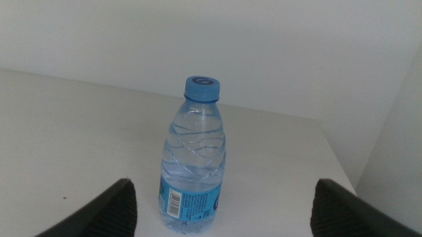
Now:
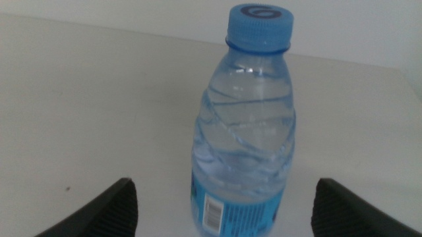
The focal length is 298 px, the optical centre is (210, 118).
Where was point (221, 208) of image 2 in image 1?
[180, 197]
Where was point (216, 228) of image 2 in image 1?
[176, 214]
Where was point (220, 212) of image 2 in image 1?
[179, 200]
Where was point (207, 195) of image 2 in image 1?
[171, 189]
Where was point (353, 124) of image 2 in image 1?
[277, 155]
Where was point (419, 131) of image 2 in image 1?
[323, 161]
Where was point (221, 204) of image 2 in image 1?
[180, 194]
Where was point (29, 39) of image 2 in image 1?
[16, 86]
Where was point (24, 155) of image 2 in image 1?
[25, 175]
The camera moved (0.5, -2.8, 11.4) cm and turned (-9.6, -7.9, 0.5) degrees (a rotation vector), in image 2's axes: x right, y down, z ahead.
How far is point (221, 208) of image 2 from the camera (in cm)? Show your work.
In image 1: (180, 197)
Lens distortion: small
With the camera's turn undone = (180, 197) rotated by (9.6, 7.9, -0.5) degrees = (222, 145)
Parallax in y = 145 - 208 = -63 px
Pixels from centre = 145 - 118 = 27 px
Depth = (focal length * move down - pixels from centre * move ahead) / parallax = (298 * (-2.8) - 27 * 11.4) / (-63) = (-834.4 - 307.8) / (-63) = -1142.2 / (-63) = 18.1 cm
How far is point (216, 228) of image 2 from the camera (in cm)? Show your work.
In image 1: (176, 214)
Lens distortion: small
With the camera's turn undone = (176, 214) rotated by (9.6, 7.9, -0.5) degrees = (218, 161)
Parallax in y = 161 - 228 = -67 px
Pixels from centre = 161 - 118 = 43 px
Depth = (focal length * move down - pixels from centre * move ahead) / parallax = (298 * (-2.8) - 43 * 11.4) / (-67) = (-834.4 - 490.2) / (-67) = -1324.6 / (-67) = 19.8 cm
